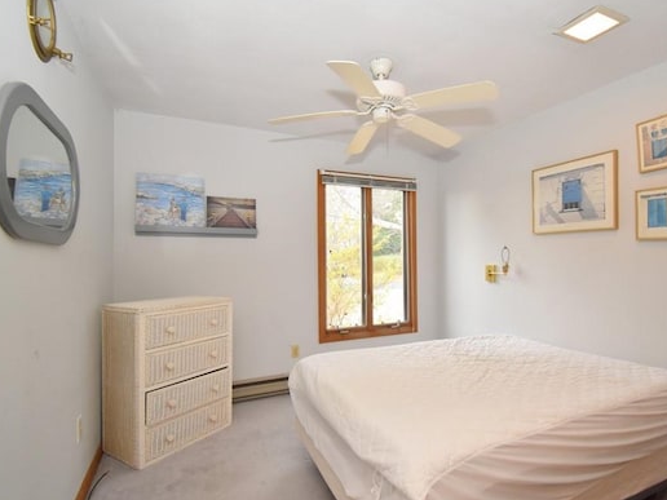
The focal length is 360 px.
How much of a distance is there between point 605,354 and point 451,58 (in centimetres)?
220

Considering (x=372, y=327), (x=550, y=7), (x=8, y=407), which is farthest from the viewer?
(x=372, y=327)

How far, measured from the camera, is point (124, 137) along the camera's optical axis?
3.05 meters

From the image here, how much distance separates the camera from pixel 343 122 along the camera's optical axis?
10.5 feet

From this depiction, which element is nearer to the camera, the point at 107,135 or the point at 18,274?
the point at 18,274

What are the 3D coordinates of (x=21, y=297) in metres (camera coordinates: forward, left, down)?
(1.35, 1.07, 0.17)

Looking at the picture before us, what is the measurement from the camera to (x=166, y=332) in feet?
7.79

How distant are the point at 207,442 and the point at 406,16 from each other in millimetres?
2838

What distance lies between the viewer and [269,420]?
2.84 metres

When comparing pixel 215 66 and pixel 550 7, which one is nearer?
pixel 550 7

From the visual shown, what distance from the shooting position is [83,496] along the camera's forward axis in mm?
1914

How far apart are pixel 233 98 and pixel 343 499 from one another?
2675 millimetres

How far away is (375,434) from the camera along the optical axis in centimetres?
134

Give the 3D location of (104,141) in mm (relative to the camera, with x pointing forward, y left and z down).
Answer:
(2700, 1589, -754)

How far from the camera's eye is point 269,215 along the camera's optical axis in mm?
3459

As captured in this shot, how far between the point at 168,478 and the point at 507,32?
3092mm

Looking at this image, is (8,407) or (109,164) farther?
(109,164)

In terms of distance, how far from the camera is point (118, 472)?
2.20 m

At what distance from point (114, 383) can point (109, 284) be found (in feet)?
2.60

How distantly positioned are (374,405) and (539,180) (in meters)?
2.33

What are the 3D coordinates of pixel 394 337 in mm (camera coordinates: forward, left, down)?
(3868, -676, 954)

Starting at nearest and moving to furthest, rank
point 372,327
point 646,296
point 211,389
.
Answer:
point 646,296 → point 211,389 → point 372,327

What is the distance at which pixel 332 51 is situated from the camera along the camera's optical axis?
2.14 metres
